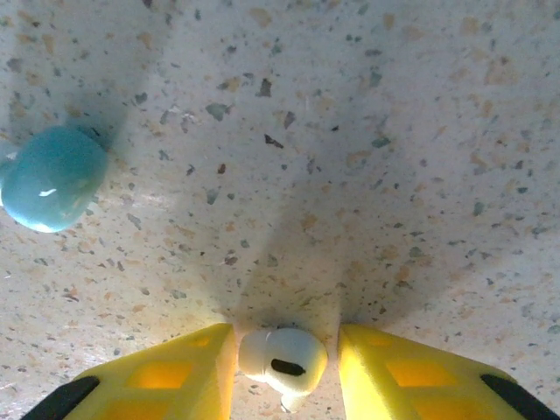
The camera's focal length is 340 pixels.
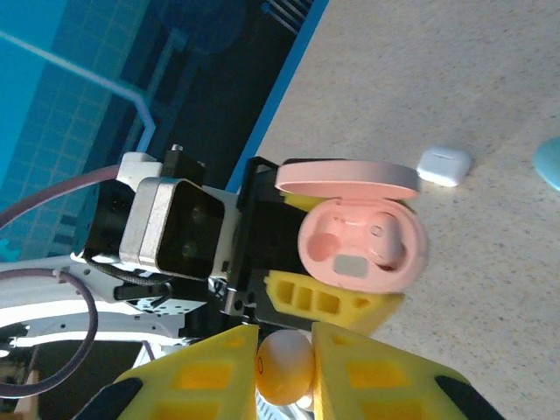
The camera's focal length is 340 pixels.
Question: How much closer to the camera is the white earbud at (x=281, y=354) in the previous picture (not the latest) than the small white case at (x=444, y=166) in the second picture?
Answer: 319 mm

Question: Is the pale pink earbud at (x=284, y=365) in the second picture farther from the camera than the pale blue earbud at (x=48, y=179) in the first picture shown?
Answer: yes

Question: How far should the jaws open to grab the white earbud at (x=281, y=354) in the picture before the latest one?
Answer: 21 mm

